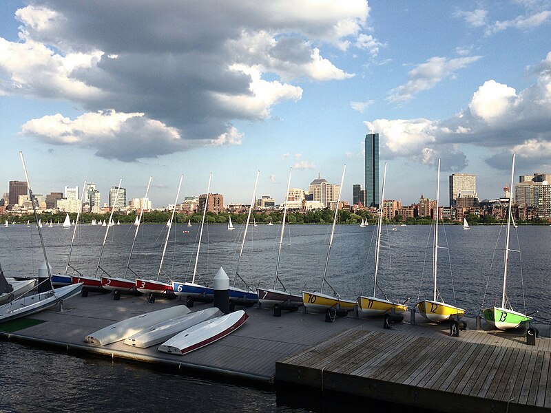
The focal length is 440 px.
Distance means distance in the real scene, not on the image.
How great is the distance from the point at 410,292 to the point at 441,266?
22892 mm

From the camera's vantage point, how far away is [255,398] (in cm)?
1498

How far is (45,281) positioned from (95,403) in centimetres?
1415

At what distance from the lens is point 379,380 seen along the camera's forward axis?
1336 centimetres

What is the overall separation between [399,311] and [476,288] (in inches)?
1141

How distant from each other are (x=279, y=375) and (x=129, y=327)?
8.35m

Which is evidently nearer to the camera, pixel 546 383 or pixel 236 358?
pixel 546 383

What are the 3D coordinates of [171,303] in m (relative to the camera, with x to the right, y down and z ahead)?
(-6.25, 5.84, 26.42)

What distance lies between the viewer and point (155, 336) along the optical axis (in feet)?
61.5

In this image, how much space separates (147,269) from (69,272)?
37.2 feet

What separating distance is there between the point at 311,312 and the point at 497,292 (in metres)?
29.2

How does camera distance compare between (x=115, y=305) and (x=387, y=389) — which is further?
(x=115, y=305)

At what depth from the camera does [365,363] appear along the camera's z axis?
48.6 ft

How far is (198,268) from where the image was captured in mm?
63375

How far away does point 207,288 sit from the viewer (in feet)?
87.9

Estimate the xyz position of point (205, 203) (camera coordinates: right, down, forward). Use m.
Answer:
(-6.09, -0.27, 38.41)

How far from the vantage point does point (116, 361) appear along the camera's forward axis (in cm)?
1809

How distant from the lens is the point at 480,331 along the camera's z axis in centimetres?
1959

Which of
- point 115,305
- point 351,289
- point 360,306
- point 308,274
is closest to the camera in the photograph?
point 360,306

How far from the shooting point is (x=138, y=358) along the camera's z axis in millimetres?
17656

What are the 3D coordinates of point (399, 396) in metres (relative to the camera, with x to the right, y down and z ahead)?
(3.67, 5.63, 13.04)

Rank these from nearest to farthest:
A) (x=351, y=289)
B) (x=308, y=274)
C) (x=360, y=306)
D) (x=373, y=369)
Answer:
(x=373, y=369) → (x=360, y=306) → (x=351, y=289) → (x=308, y=274)

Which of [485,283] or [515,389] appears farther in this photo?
[485,283]
